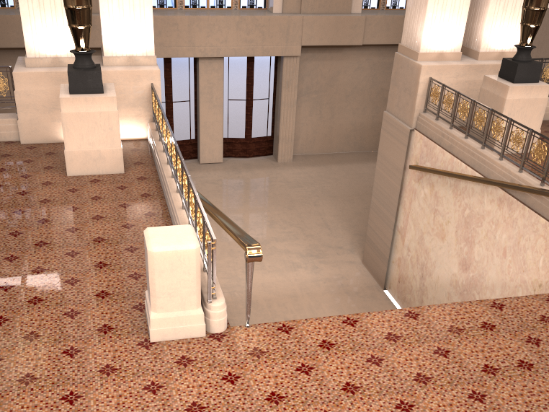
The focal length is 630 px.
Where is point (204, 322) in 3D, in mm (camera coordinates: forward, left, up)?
(4933, 555, -911)

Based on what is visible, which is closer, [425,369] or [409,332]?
[425,369]

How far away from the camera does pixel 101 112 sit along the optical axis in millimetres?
7786

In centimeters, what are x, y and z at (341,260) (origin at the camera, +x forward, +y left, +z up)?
(1261, -132, -107)

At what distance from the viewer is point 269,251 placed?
12.8 metres

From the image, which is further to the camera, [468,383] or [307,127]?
[307,127]

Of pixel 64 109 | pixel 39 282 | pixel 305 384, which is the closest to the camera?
pixel 305 384

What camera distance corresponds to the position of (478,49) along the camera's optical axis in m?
10.6

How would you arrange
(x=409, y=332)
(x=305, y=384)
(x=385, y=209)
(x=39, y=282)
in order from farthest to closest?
1. (x=385, y=209)
2. (x=39, y=282)
3. (x=409, y=332)
4. (x=305, y=384)

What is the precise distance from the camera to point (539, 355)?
4.99m

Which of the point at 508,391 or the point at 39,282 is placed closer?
the point at 508,391

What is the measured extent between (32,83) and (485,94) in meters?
6.36

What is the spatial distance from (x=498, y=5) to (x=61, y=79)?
661 centimetres

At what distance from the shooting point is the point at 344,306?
11045 mm

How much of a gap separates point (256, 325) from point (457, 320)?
1724mm

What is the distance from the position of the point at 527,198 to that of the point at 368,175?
9.21m

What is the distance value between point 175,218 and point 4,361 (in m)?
2.47

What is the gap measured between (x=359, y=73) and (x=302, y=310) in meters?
8.88

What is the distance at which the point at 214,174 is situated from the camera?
1655cm

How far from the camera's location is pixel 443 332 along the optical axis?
5.21m

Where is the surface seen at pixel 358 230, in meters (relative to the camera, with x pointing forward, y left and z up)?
(13.89, -1.82, -0.54)

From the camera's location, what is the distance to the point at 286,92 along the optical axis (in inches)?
663

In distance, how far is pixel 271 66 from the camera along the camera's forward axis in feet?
55.7
